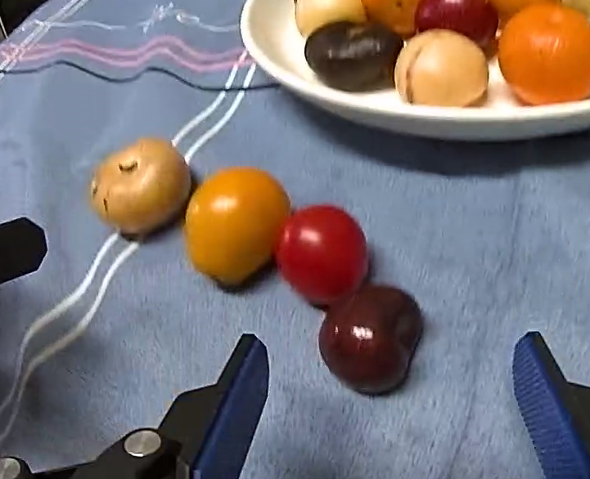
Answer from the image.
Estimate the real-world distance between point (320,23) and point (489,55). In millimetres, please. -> 88 millimetres.
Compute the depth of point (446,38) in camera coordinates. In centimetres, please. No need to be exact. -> 19 centimetres.
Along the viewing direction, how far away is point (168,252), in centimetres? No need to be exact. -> 21 centimetres.
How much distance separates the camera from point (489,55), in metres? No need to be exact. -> 0.22 metres.
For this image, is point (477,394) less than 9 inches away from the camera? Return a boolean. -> True
